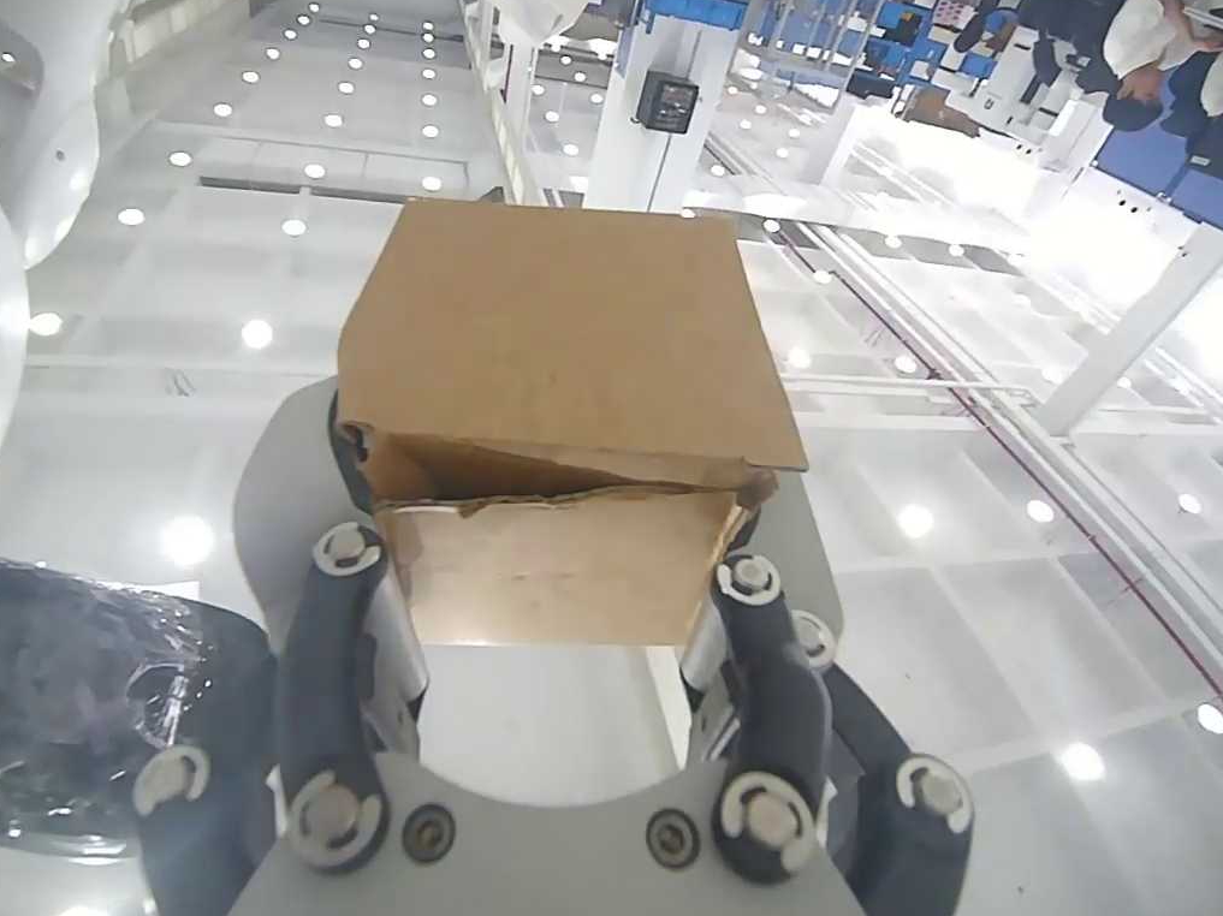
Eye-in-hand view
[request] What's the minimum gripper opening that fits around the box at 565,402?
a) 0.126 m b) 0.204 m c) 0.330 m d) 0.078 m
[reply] d) 0.078 m
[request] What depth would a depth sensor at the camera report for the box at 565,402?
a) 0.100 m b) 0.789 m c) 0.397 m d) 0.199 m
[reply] a) 0.100 m
